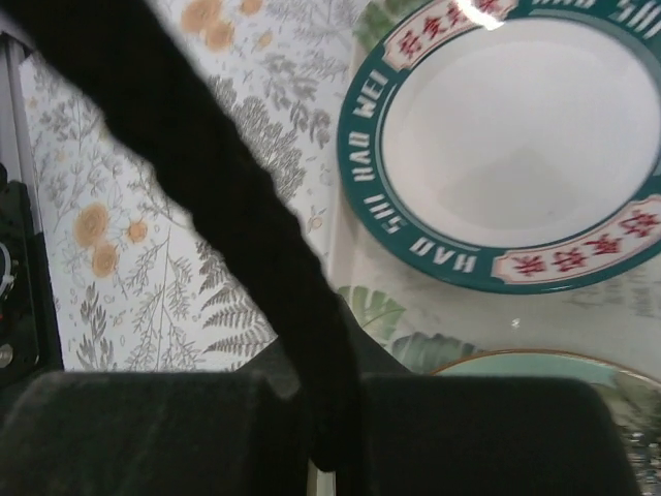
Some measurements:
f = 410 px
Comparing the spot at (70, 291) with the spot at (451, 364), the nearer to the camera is the spot at (451, 364).
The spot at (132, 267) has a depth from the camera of 0.33 meters.
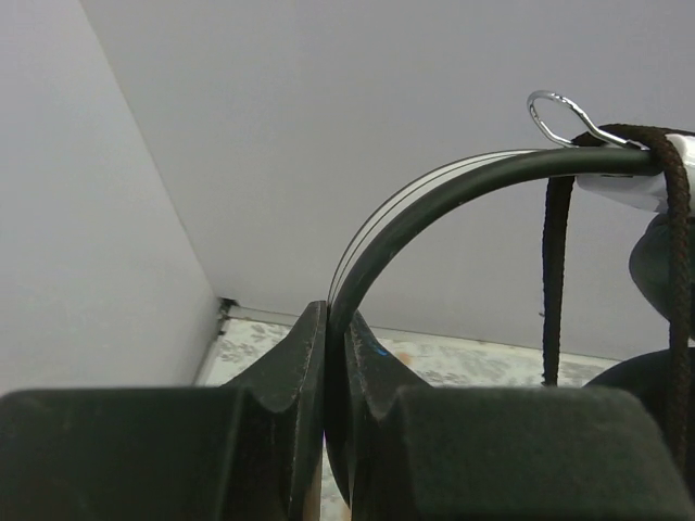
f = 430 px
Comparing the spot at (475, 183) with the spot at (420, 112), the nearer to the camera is the spot at (475, 183).
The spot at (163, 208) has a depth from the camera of 0.55 meters.
